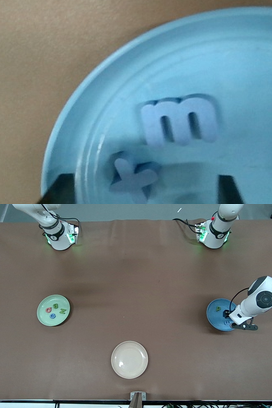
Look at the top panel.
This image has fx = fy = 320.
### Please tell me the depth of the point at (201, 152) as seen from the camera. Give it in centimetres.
Estimated at 16.8 cm.

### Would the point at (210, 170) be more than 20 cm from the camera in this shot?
no

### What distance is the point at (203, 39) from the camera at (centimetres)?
14.3 cm from the camera.

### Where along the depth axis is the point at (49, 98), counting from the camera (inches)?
Roughly 7.1 in.

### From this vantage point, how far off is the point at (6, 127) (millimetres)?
Depth: 191 mm.

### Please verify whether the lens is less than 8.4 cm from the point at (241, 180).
no

